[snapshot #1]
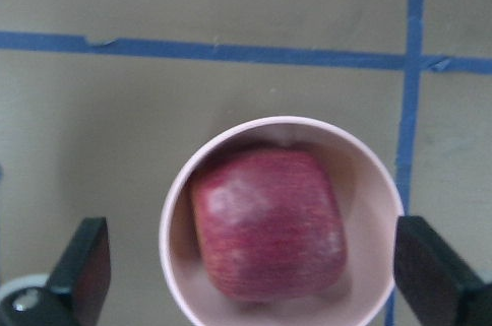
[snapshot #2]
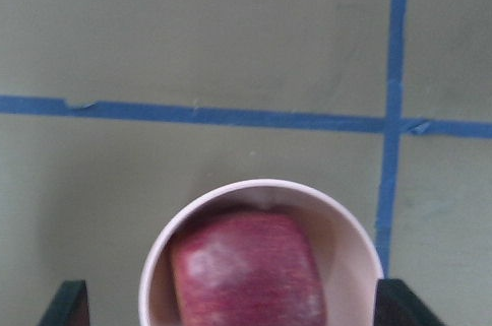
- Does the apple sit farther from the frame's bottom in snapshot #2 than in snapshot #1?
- no
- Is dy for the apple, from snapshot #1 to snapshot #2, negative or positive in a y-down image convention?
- positive
